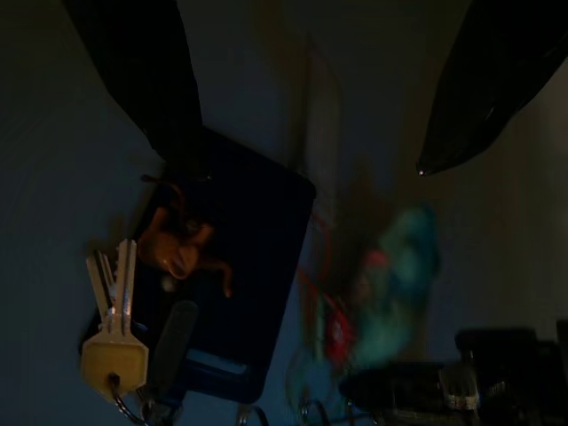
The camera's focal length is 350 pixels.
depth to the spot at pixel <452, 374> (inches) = 5.4
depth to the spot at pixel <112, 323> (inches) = 6.3
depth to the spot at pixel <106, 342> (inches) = 6.2
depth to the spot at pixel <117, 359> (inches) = 6.1
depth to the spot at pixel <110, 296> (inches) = 6.6
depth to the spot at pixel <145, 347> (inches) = 6.4
